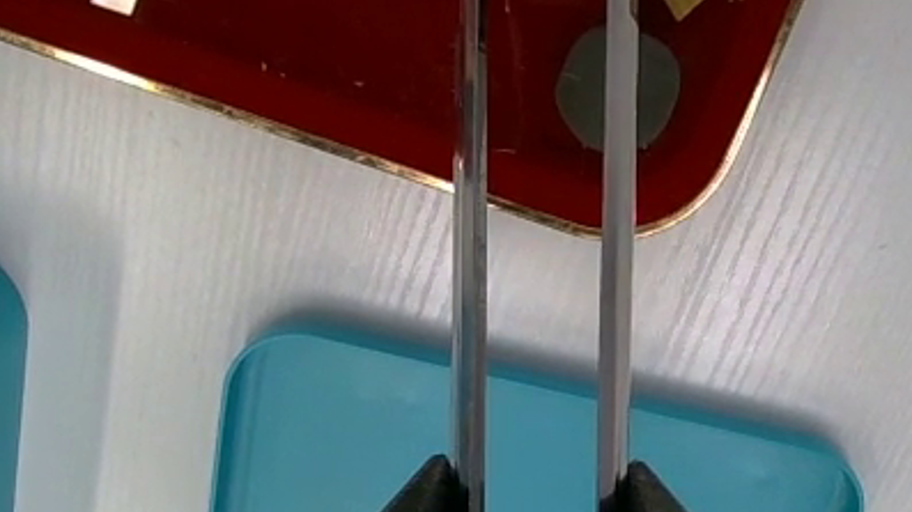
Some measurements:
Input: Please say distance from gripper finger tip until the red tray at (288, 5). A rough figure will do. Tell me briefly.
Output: The fingertips are 5in from the red tray.
